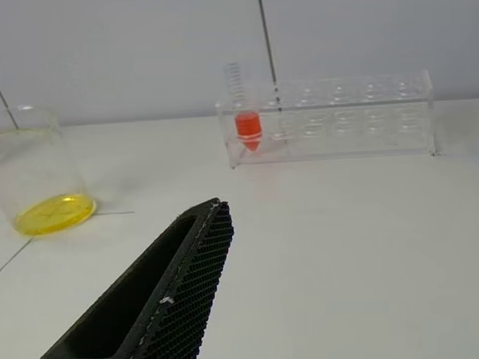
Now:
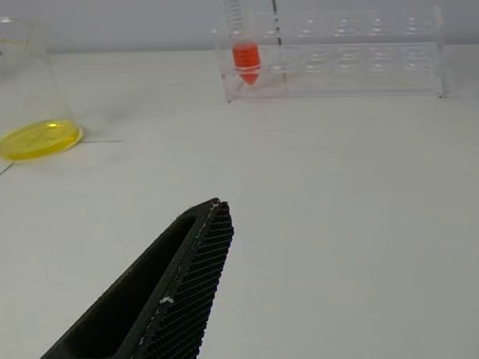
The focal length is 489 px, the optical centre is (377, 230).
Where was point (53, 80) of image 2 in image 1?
[69, 158]
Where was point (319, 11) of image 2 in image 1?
[315, 79]
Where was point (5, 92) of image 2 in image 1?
[25, 172]
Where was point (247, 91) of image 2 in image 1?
[250, 157]
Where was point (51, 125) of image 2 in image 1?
[66, 199]
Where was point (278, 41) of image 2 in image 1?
[278, 109]
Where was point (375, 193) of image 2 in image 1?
[374, 253]
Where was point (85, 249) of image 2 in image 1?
hidden
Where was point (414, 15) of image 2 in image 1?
[405, 78]
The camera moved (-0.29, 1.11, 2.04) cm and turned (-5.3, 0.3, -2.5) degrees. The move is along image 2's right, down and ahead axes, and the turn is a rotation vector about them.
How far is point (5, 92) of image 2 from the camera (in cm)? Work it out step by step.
Match in image 1: (25, 172)
Lens distortion: too large to triangulate
Estimated depth ≈ 41.3 cm
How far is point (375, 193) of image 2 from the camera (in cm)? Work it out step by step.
Match in image 1: (374, 253)
Lens distortion: small
With the camera's turn undone = (374, 253) rotated by (5.3, -0.3, 2.5) degrees = (371, 208)
Disparity in y = 208 - 193 = 15 px
Pixels from centre = 208 - 230 = -22 px
Depth = (focal length · move down - pixels from centre · move ahead) / disparity = (489 · 1.11 - (-22) · 2.04) / 15 = (542.79 - (-44.88)) / 15 = 587.67 / 15 = 39.2 cm
